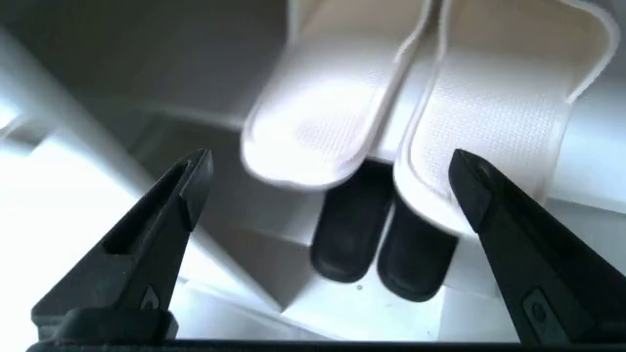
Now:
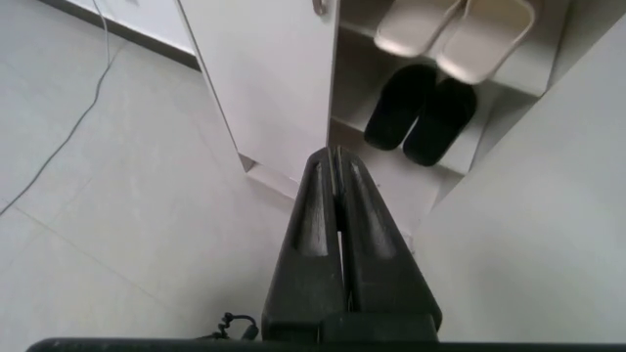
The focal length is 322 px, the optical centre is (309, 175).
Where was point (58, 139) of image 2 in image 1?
out of view
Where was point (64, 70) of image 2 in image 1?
out of view
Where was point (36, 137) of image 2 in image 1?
out of view
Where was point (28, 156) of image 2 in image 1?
out of view
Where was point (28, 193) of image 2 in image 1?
out of view
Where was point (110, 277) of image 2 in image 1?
out of view
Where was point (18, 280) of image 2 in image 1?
out of view
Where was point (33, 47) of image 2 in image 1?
out of view
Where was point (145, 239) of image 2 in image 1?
out of view
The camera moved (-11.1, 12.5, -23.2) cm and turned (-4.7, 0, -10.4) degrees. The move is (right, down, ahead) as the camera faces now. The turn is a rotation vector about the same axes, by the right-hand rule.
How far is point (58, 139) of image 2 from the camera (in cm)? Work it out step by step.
In image 1: out of view, so can't triangulate
Depth ≈ 110.0 cm
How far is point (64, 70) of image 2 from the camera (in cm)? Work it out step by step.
In image 1: out of view, so can't triangulate
Depth ≈ 122.2 cm
